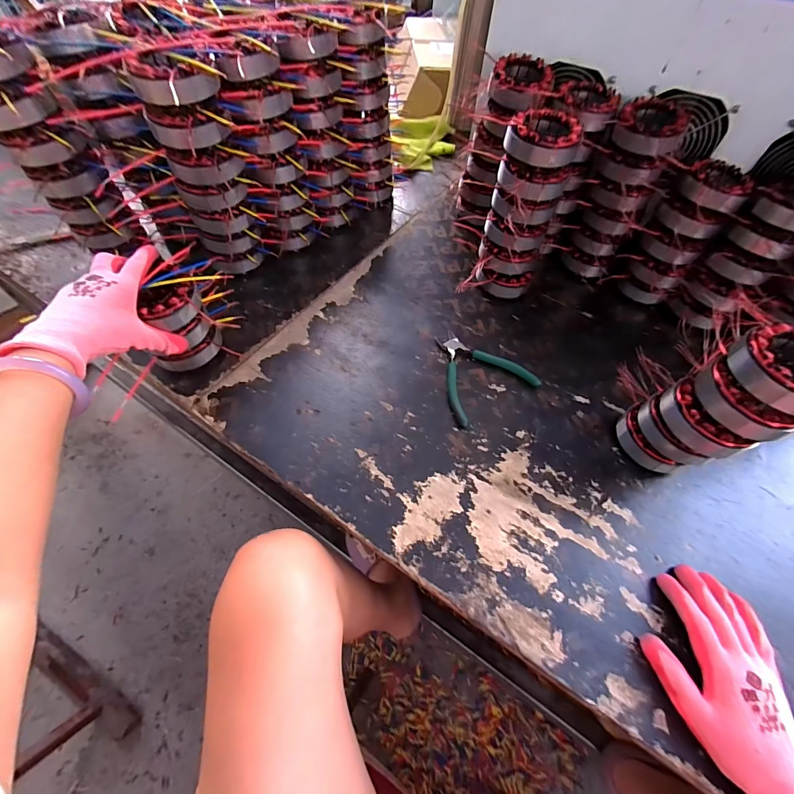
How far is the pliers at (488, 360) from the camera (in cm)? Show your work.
Edges: (457, 425), (537, 377)
Real size parallel to the image plane: about 13.1 cm
Apparent size = sqrt((537 - 457)^2 + (425 - 377)^2) = 93 px
Focal length: about 370 px
Depth = focal length * real size / apparent size = 370 * 13.1 / 93 = 52.1 cm
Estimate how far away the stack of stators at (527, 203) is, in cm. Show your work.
Edges: (553, 109), (490, 296)
Real size parallel to the image plane: about 27.7 cm
Apparent size = sqrt((553 - 490)^2 + (296 - 109)^2) = 197 px
Depth = focal length * real size / apparent size = 370 * 27.7 / 197 = 52.0 cm
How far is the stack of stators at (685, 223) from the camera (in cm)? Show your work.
Edges: (730, 165), (625, 296)
Real size parallel to the image plane: about 24.6 cm
Apparent size = sqrt((730 - 625)^2 + (296 - 165)^2) = 168 px
Depth = focal length * real size / apparent size = 370 * 24.6 / 168 = 54.2 cm
